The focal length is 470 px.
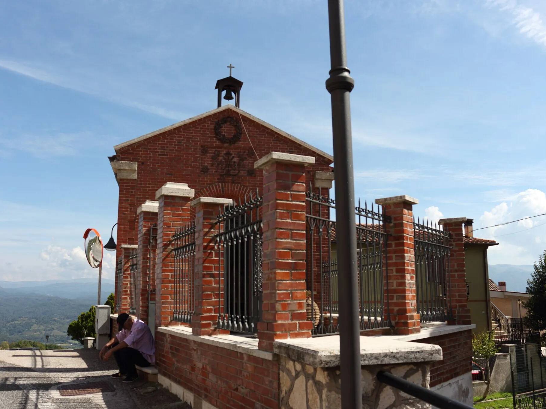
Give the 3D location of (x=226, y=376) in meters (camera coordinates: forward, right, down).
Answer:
(5.19, -0.51, 1.87)

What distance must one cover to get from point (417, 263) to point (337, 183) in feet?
16.4

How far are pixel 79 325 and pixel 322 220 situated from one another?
1905 cm

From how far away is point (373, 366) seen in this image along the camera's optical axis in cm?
341

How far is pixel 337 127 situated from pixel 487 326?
2607 cm

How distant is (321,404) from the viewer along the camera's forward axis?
3469mm

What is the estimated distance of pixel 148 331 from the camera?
8.11 metres

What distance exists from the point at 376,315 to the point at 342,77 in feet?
13.1

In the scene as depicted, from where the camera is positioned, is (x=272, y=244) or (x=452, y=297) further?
(x=452, y=297)

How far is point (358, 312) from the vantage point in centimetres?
277

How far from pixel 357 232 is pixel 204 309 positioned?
2.27 m

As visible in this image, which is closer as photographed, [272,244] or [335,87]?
[335,87]

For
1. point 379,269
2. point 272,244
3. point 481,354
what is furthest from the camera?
point 481,354

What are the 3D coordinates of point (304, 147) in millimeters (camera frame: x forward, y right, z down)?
(15126, 991, -1828)

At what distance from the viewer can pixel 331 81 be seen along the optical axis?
2.98m

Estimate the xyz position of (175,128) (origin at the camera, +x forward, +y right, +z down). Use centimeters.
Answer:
(1439, -296, -229)

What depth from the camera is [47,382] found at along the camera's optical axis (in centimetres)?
805

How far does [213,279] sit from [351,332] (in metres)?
3.58

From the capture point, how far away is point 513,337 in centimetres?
2725

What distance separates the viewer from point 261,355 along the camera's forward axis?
4.35 m

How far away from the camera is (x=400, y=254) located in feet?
20.5

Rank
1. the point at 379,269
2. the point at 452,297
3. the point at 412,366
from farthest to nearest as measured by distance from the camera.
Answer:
the point at 452,297 > the point at 379,269 > the point at 412,366
